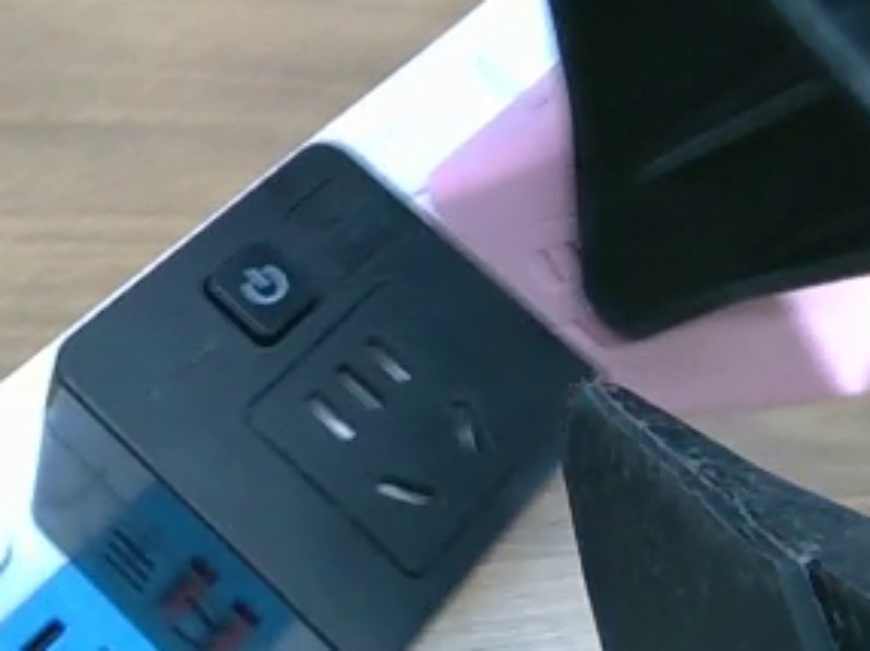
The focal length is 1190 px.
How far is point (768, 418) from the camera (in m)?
0.286
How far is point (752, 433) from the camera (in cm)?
28.3
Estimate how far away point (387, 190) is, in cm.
17.9
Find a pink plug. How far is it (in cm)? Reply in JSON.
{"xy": [807, 345], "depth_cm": 18.0}
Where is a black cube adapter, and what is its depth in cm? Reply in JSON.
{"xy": [299, 427], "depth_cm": 15.8}
